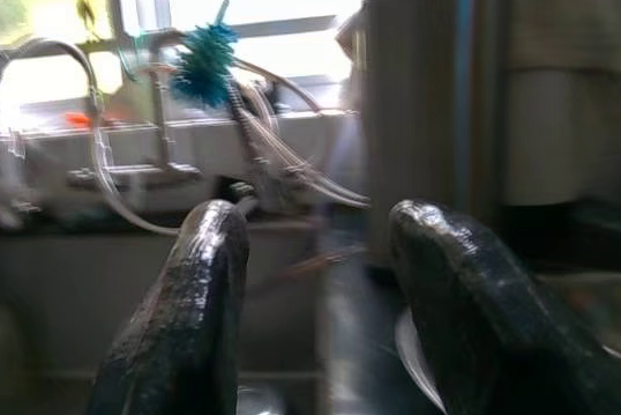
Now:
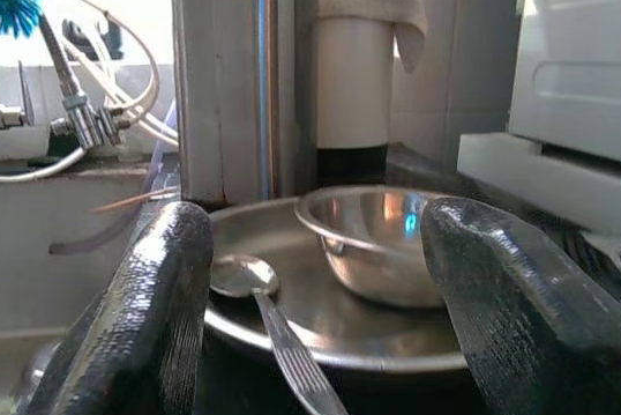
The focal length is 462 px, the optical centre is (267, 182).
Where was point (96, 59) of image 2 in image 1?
[258, 116]
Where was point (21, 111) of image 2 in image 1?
[195, 169]
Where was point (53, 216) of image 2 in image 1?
hidden
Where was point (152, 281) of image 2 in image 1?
on the gripper
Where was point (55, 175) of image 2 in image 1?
hidden
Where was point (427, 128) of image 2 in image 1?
[611, 173]
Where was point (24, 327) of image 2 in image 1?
hidden
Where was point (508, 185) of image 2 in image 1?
out of view
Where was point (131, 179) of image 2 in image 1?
[293, 233]
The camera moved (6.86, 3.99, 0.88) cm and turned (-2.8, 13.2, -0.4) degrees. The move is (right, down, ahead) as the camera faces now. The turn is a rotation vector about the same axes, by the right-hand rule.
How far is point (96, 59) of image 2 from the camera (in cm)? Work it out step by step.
In image 1: (258, 116)
Lens distortion: small
With the camera's turn undone = (258, 116) rotated by (2.8, -13.2, 0.4) degrees = (149, 90)
Shift in x = 149 − 96 = 53 px
Pixels from centre = 149 − 267 = -118 px
Depth = (focal length × move right − pixels from centre × move ahead) ÷ shift = (462 × 6.86 − (-118) × 0.88) ÷ 53 = (3169.32 − (-103.84)) ÷ 53 = 3273.16 ÷ 53 = 61.8 cm
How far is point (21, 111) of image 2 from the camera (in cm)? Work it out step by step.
In image 1: (195, 169)
Lens distortion: small
With the camera's turn undone = (195, 169) rotated by (2.8, -13.2, 0.4) degrees = (80, 144)
Shift in x = 80 − 21 = 59 px
Pixels from centre = 80 − 267 = -187 px
Depth = (focal length × move right − pixels from centre × move ahead) ÷ shift = (462 × 6.86 − (-187) × 0.88) ÷ 59 = (3169.32 − (-164.56)) ÷ 59 = 3333.88 ÷ 59 = 56.5 cm
